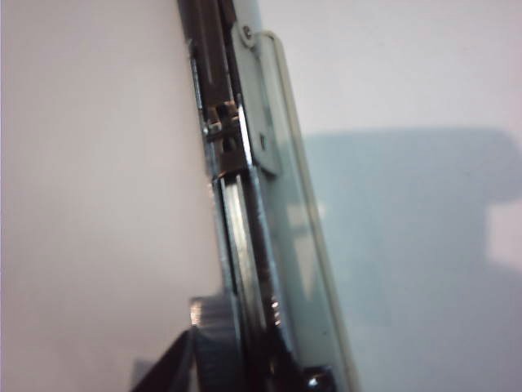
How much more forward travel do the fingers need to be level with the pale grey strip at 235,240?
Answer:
23 millimetres
